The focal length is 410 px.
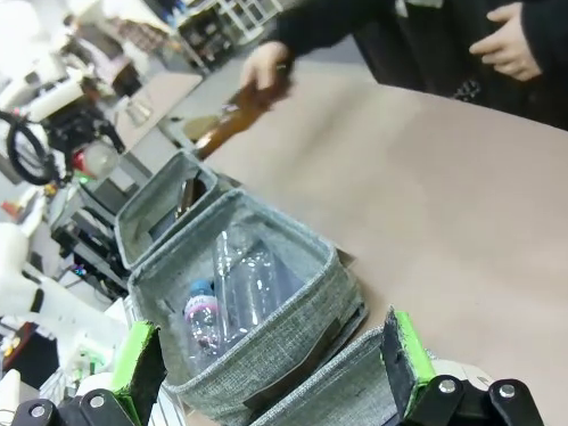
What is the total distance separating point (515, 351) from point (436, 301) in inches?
4.05

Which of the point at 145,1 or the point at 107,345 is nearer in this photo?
the point at 107,345

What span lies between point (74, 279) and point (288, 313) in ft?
7.824

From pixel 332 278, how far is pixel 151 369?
0.920 feet

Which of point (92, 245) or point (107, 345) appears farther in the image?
point (92, 245)

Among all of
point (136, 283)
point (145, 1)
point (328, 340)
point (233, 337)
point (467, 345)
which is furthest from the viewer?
point (145, 1)

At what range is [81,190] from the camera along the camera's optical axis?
1.981 m

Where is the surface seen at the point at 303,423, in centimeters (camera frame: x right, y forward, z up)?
(2.0, 35.1, -19.4)

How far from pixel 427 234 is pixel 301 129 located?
0.405 m

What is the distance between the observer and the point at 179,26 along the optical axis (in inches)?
177.10

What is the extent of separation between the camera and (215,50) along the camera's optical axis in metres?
4.792

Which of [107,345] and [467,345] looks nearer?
[467,345]

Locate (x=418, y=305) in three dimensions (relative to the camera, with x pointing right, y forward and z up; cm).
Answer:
(14.1, 41.0, -9.5)

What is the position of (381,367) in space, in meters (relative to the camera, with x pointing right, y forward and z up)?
(0.091, 0.354, -0.140)

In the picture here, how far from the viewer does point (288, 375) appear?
1.291 ft

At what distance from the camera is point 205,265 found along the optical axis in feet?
2.063

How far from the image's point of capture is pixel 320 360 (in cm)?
41.3

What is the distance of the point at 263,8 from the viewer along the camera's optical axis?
4.890 m

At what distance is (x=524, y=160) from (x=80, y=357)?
968mm

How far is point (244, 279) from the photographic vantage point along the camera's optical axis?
59.5 cm

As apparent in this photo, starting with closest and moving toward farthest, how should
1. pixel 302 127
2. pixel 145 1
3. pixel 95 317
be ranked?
1. pixel 302 127
2. pixel 95 317
3. pixel 145 1

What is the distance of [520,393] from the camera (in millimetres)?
92

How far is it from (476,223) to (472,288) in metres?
0.083
